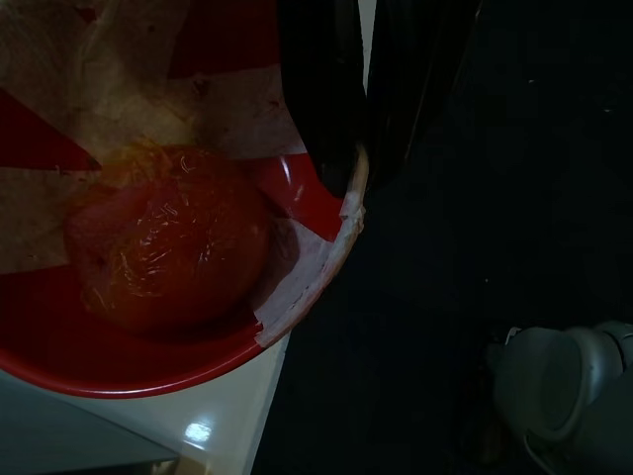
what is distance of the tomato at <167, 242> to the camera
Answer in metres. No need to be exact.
0.12 metres

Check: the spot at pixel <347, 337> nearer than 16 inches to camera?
no

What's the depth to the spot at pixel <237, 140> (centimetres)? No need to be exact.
16 centimetres

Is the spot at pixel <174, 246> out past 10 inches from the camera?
no

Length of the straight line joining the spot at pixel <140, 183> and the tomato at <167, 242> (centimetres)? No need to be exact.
3 centimetres

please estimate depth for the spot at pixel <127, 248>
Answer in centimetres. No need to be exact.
13 centimetres

